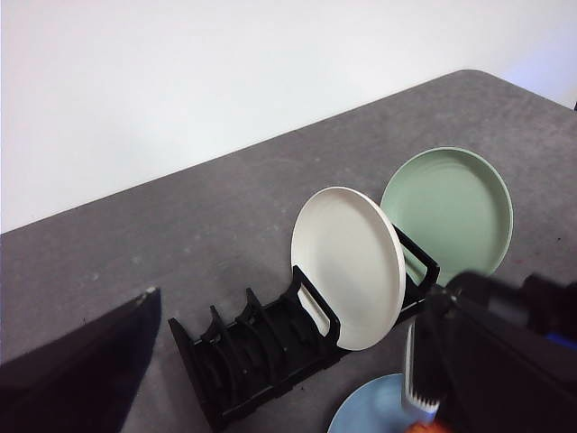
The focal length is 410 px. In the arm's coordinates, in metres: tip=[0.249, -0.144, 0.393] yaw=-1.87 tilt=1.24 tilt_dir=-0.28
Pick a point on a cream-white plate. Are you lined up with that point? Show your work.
Cream-white plate: pixel (346, 266)
Spot straight below the gripper: below the picture
Error right in the picture ≈ 0.047 m
Error up in the picture ≈ 0.280 m
Picture right, in the arm's axes = (cos(yaw), sin(yaw)) = (cos(-1.87), sin(-1.87)) = (-0.295, -0.956)
Picture up, in the arm's axes = (-sin(yaw), cos(yaw)) = (0.956, -0.295)
Move = error right × picture right + error up × picture up = 0.047 × (-0.295, -0.956) + 0.280 × (0.956, -0.295) = (0.254, -0.128) m
New position = tip + move = (0.249, -0.144) + (0.254, -0.128) = (0.503, -0.272) m
Distance to move = √(0.254² + (-0.128)²) = 0.284 m
Lined up (within 0.02 m)? 0.284 ≥ 0.02, so no
